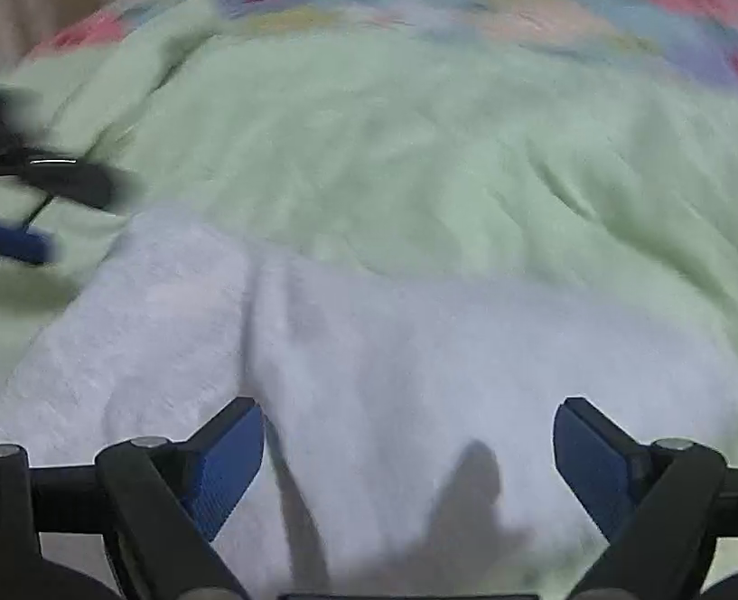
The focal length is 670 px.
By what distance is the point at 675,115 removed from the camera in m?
0.394

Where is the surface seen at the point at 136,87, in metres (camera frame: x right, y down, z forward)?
(-0.157, -0.139, 0.415)

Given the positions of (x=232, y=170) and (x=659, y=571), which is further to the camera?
(x=232, y=170)

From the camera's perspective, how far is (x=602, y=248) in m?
0.345

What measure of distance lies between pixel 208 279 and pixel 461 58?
0.926 feet

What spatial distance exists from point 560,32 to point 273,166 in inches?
12.70

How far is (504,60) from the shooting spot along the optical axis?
1.576 feet

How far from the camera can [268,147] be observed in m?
0.435

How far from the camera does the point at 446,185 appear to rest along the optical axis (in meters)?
0.380

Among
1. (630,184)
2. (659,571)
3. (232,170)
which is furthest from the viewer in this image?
(232,170)

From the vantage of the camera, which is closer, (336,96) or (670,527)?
(670,527)

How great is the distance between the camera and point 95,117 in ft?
1.289

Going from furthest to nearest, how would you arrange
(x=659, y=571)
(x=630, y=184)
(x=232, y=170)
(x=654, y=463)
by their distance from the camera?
(x=232, y=170)
(x=630, y=184)
(x=654, y=463)
(x=659, y=571)

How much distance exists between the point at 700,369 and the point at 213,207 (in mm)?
292

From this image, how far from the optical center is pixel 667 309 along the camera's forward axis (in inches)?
12.32

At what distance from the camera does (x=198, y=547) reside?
0.230 ft

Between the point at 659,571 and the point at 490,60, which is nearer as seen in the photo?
the point at 659,571

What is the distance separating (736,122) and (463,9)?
34.4cm

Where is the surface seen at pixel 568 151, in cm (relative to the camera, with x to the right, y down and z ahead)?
(11.9, -8.8, 38.2)

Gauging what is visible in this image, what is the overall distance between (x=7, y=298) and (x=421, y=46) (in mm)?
357

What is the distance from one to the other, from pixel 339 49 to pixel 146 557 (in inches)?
18.76

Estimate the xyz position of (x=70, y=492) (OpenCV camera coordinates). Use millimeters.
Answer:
(-42, 28, 86)

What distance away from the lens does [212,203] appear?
410 mm
